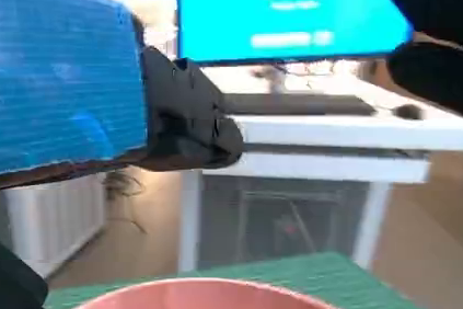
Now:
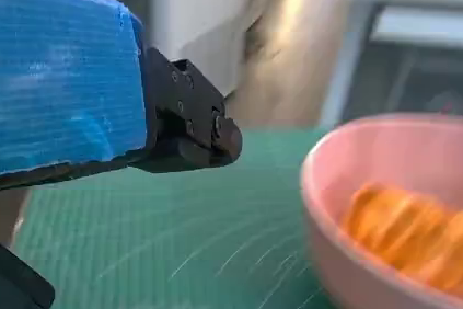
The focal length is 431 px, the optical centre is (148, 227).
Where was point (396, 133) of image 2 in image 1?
[168, 302]
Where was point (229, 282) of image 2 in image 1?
out of view
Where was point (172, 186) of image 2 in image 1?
out of view
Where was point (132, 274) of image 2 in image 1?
out of view
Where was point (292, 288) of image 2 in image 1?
out of view
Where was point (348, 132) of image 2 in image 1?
out of view
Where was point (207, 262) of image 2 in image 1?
out of view
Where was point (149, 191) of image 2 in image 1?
out of view
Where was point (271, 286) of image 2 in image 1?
out of view
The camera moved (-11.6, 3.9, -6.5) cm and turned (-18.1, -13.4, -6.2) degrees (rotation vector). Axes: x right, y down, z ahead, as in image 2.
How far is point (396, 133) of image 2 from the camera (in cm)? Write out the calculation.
Match in image 1: (168, 302)
Lens distortion: small
With the camera's turn undone = (168, 302) rotated by (18.1, 13.4, 6.2) degrees = (271, 172)
Shift in x = 271 - 396 = -125 px
Pixels from centre = 271 - 148 = 123 px
Depth = (focal length × move right - pixels from centre × move ahead) / shift = (431 × (-11.6) - 123 × (-6.5)) / (-125) = (-4999.6 - (-799.5)) / (-125) = -4200.1 / (-125) = 33.6 cm
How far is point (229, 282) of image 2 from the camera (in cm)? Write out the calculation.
Match in image 1: out of view, so can't triangulate
Depth ≈ 33.0 cm
